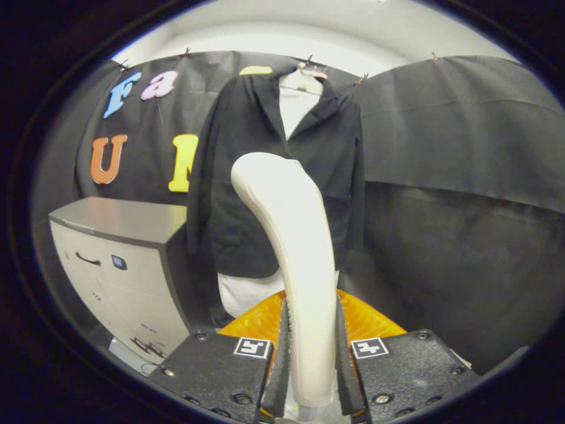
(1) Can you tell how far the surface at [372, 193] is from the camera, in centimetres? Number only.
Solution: 74.3
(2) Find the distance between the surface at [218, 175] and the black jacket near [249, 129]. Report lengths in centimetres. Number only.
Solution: 13.5
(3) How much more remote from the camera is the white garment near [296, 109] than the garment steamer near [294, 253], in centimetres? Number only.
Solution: 30.1
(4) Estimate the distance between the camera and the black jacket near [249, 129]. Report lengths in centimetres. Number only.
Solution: 38.7
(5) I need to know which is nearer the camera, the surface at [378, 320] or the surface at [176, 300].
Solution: surface at [378, 320]
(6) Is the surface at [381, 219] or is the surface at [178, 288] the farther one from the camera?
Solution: surface at [381, 219]
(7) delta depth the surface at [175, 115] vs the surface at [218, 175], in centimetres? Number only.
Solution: 30.3
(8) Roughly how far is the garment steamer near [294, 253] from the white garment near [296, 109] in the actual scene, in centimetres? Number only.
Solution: 44.3
